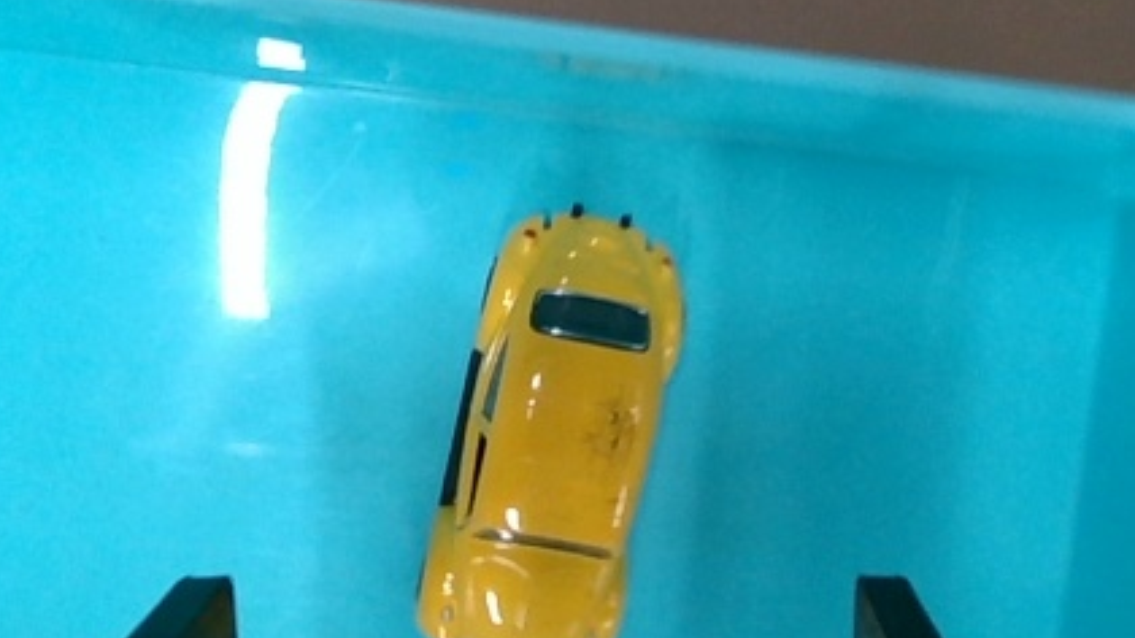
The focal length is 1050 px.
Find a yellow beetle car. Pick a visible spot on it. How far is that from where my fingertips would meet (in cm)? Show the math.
Where the fingertips would meet: at (548, 597), depth ≈ 16.4 cm
Yellow beetle car: at (552, 442), depth ≈ 21.2 cm
Ahead = object depth - fingertip depth = 21.2 - 16.4 = 4.8 cm
Right of the fingertips ≈ -0.2 cm
Down from the fingertips ≈ -1.4 cm
Straight-line distance = sqrt(ahead^2 + right^2 + down^2) = sqrt(4.8^2 + (-0.2)^2 + (-1.4)^2) = 5.0 cm
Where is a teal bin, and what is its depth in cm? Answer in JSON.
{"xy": [39, 355], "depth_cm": 24.2}
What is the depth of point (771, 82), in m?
0.164
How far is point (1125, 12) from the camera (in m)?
0.268
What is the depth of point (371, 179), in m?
0.245
